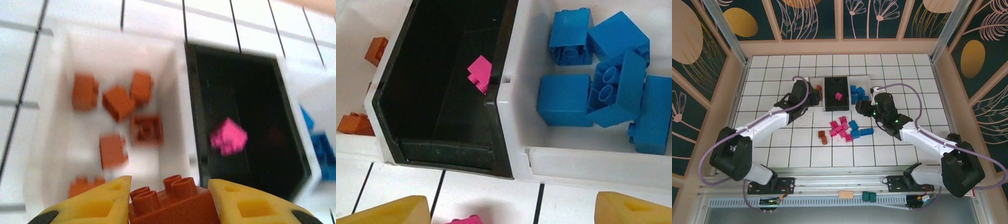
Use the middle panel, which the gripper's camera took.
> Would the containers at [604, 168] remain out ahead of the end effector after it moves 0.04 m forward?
yes
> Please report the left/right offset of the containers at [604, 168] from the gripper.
0.060 m right
